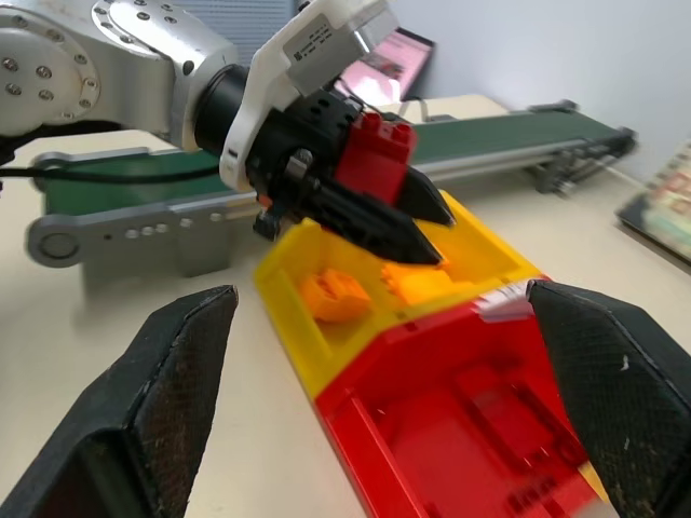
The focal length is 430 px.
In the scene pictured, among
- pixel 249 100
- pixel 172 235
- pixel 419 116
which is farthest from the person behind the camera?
pixel 419 116

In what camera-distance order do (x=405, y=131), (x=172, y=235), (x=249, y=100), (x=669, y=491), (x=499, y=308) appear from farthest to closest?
(x=172, y=235), (x=499, y=308), (x=405, y=131), (x=249, y=100), (x=669, y=491)

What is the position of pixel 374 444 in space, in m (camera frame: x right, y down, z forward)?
(0.017, 0.100, 0.225)

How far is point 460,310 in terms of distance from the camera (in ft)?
0.90

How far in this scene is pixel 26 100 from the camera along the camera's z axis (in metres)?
0.21

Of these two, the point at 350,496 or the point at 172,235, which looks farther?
the point at 172,235

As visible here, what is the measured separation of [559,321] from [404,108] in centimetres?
72.3

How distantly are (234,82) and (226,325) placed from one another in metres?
0.18

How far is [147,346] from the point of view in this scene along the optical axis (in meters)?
0.07

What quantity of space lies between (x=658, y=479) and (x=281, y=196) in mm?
196

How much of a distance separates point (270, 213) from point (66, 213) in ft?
0.59

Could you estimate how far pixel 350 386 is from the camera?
10.04 inches

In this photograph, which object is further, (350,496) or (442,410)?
(442,410)

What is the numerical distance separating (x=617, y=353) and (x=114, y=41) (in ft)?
0.79

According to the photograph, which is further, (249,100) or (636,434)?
(249,100)

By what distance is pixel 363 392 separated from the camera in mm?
266

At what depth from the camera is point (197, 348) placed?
76 mm

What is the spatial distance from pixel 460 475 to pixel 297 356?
0.416 ft

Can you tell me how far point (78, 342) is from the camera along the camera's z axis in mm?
309

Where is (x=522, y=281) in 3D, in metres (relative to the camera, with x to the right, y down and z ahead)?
(0.128, 0.018, 0.303)

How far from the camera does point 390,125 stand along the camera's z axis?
238 millimetres

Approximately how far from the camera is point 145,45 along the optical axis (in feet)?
0.70

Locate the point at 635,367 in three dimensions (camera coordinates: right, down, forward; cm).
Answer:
(4.5, 1.7, 6.5)
